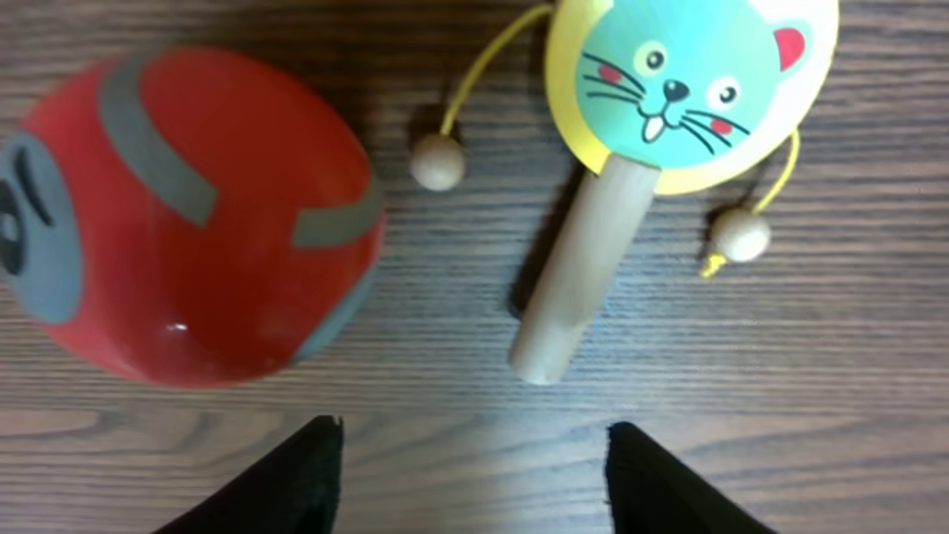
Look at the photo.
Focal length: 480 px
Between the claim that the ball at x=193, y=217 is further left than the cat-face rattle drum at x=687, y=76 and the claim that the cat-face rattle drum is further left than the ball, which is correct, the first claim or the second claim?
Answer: The first claim.
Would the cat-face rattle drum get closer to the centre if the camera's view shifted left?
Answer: No.
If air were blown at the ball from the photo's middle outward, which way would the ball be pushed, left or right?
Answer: Left.
